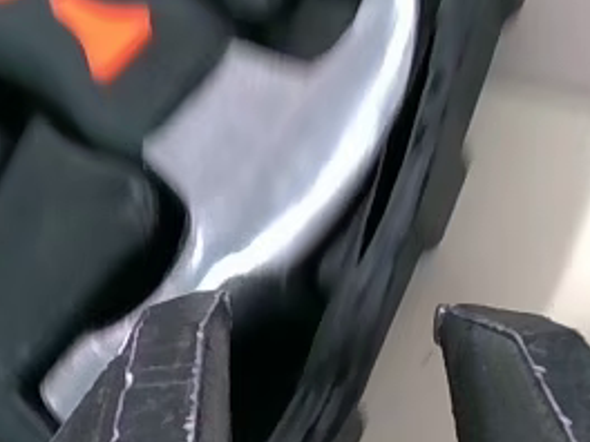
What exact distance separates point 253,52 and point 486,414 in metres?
0.08

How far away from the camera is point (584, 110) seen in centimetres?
14.8

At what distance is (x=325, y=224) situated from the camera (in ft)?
0.40

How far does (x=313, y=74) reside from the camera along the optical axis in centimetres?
13.8

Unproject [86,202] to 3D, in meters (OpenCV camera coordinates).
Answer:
(-0.034, -0.003, 0.144)

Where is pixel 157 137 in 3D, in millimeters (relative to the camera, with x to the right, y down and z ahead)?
(-22, -14, 145)

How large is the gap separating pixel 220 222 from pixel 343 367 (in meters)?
0.03

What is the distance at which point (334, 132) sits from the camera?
0.13m

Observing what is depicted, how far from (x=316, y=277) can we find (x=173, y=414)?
0.06m

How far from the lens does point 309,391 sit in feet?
0.36

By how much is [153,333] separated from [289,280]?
0.124 feet

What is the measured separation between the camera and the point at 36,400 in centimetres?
13.0

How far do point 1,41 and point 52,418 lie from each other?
0.07m

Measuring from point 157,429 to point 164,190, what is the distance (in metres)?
0.08

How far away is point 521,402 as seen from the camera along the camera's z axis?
0.08m

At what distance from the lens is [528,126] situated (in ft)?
0.49

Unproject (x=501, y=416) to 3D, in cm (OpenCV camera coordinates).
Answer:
(2.0, 1.9, 8.4)

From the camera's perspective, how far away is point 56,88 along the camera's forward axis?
157 mm
